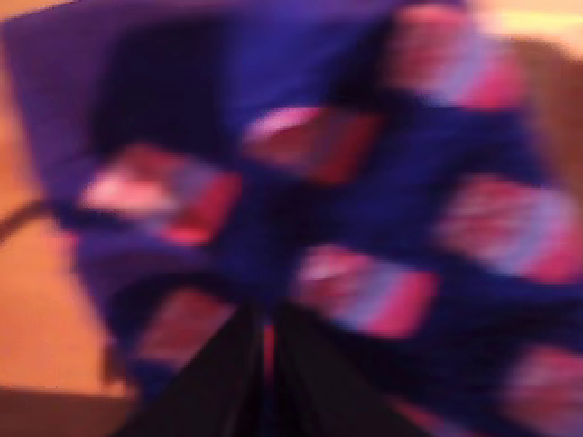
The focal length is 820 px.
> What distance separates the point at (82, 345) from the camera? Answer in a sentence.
The camera is separated from the point at (82, 345) by 17.2 centimeters.
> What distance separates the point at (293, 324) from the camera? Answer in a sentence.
The camera is separated from the point at (293, 324) by 12.2 centimeters.
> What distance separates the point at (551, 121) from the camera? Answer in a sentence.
The camera is separated from the point at (551, 121) by 14.9 centimeters.
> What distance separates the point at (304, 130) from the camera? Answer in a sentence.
The camera is separated from the point at (304, 130) by 13.7 centimeters.
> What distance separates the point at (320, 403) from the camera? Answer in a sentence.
The camera is separated from the point at (320, 403) by 9.8 centimeters.
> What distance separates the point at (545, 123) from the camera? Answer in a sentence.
The camera is separated from the point at (545, 123) by 14.9 centimeters.
